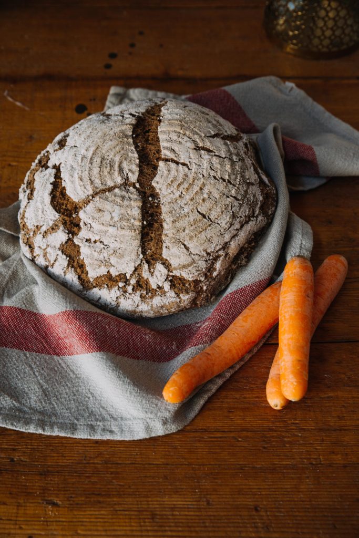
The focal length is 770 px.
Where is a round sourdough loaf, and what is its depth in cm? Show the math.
Location: (146, 206)
Endpoints: (21, 228), (273, 185)
Span in pixels = √((273 - 21)² + (228 - 185)²) = 256 px
Real span ≈ 23.7 cm
Depth = focal length × real span / span in pixels = 770 × 23.7 / 256 = 71.3 cm
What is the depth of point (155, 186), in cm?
70.2
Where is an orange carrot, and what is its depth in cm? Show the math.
Location: (320, 306)
Endpoints: (269, 403), (341, 256)
Span in pixels = √((341 - 269)² + (403 - 256)²) = 164 px
Real span ≈ 15.5 cm
Depth = focal length × real span / span in pixels = 770 × 15.5 / 164 = 72.8 cm
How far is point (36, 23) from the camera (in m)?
1.05
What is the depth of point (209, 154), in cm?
72.3
